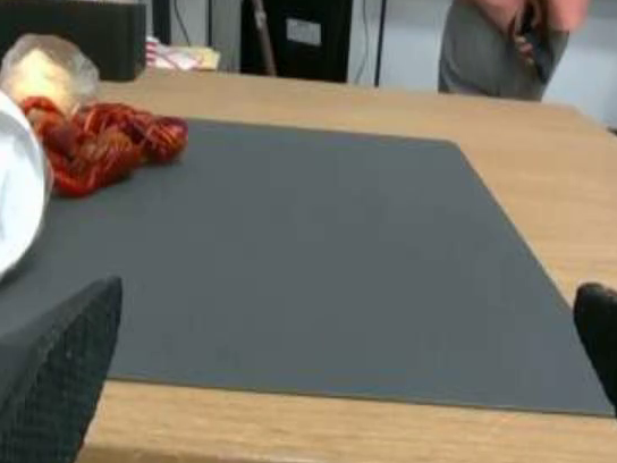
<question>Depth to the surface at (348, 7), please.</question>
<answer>Depth: 2.809 m.</answer>
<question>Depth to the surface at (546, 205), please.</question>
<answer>Depth: 0.497 m.</answer>
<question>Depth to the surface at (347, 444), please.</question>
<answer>Depth: 0.243 m.</answer>
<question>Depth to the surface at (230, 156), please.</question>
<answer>Depth: 0.536 m.</answer>
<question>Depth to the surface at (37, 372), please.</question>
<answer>Depth: 0.082 m.</answer>
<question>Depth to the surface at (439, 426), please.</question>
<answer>Depth: 0.258 m.</answer>
